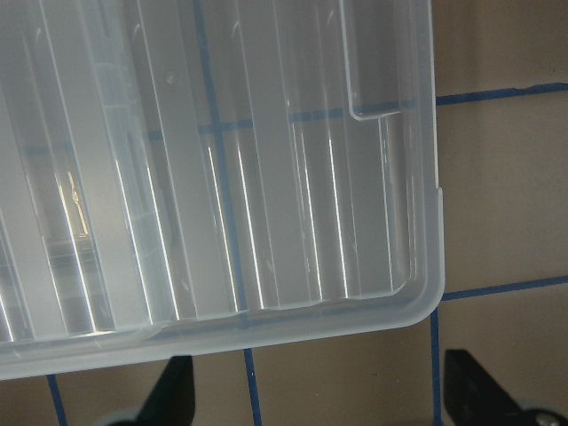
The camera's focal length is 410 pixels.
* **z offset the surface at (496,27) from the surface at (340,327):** 130 millimetres
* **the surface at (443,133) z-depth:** 479 millimetres
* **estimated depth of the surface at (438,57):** 456 millimetres
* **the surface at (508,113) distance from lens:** 475 millimetres
